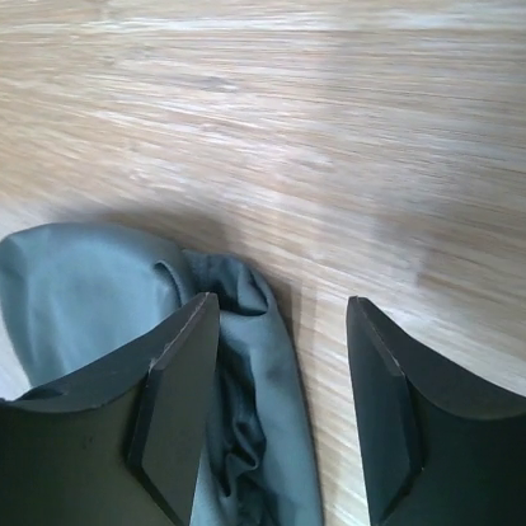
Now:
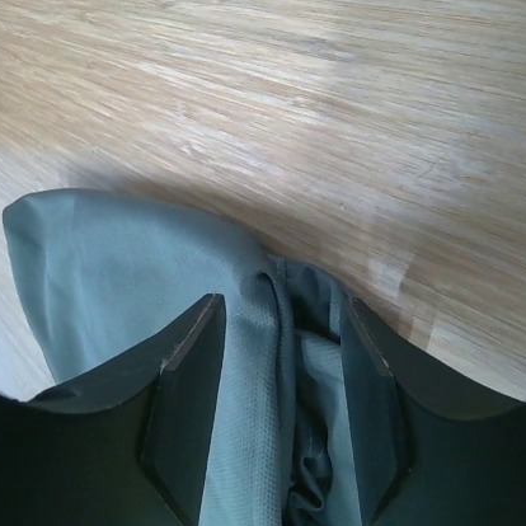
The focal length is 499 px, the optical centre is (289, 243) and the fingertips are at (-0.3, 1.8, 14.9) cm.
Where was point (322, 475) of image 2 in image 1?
[257, 439]
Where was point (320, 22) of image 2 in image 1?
[213, 65]
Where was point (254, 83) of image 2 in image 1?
[175, 116]
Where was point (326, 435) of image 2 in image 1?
[254, 400]
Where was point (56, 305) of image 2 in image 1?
[38, 330]
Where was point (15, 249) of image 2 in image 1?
[1, 283]
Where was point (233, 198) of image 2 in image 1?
[171, 213]
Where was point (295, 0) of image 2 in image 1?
[195, 51]
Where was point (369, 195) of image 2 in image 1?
[260, 192]
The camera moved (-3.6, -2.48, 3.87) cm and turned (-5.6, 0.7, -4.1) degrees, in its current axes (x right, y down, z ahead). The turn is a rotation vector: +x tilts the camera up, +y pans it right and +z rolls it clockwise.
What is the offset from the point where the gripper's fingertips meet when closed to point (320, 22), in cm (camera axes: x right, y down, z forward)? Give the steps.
In image 1: (213, 65)
Lens distortion: small
Without the rotation = (213, 65) rotated by (5.6, -0.7, 4.1) degrees = (219, 2)
Shift in x = 219 - 320 = -101 px
Pixels from centre = 219 - 289 = -70 px
Depth = (focal length * move right - pixels from centre * move ahead) / shift = (499 * (-3.6) - (-70) * 3.87) / (-101) = (-1796.4 - (-270.9)) / (-101) = -1525.5 / (-101) = 15.1 cm
Right of the camera = (x - centre x) * depth / focal length = (320 - 289) * 15.1 / 499 = 0.9 cm
Down from the camera = (y - centre y) * depth / focal length = (22 - 243) * 15.1 / 499 = -6.7 cm
Offset = (right, down, depth) - fingertips = (0.9, -6.7, 15.1) - (-0.3, 1.8, 14.9) = (1.2, -8.5, 0.2) cm
Between the fingers? no
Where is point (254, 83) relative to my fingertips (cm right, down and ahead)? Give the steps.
In image 1: (175, 116)
Lens distortion: small
Without the rotation = (175, 116) rotated by (5.6, -0.7, 4.1) degrees = (176, 54)
Shift in x = 176 - 254 = -78 px
Pixels from centre = 176 - 289 = -113 px
Depth = (focal length * move right - pixels from centre * move ahead) / shift = (499 * (-3.6) - (-113) * 3.87) / (-78) = (-1796.4 - (-437.31)) / (-78) = -1359.09 / (-78) = 17.4 cm
Right of the camera = (x - centre x) * depth / focal length = (254 - 289) * 17.4 / 499 = -1.2 cm
Down from the camera = (y - centre y) * depth / focal length = (83 - 243) * 17.4 / 499 = -5.6 cm
Offset = (right, down, depth) - fingertips = (-1.2, -5.6, 17.4) - (-0.3, 1.8, 14.9) = (-0.9, -7.4, 2.5) cm
Between the fingers? no
